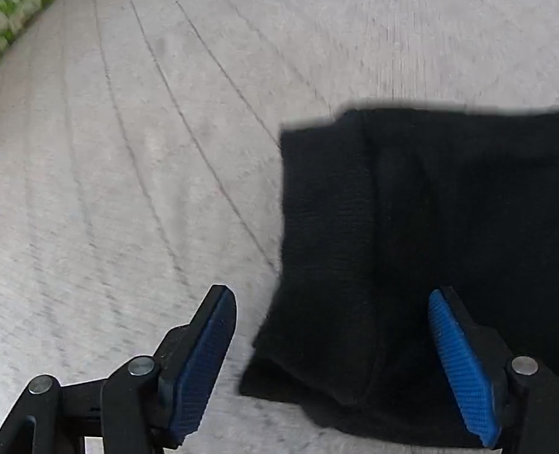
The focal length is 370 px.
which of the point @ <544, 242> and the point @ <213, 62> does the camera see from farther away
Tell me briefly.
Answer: Looks like the point @ <213, 62>.
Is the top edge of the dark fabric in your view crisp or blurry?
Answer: The top edge of the dark fabric looks blurry.
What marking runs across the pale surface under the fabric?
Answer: Thin dark lines run across the pale surface.
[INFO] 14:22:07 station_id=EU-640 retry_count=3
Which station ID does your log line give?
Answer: The log line gives the station ID as EU-640.
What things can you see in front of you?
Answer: Black fabric, a pale lined surface, gripper fingers, and a bit of green in a corner.
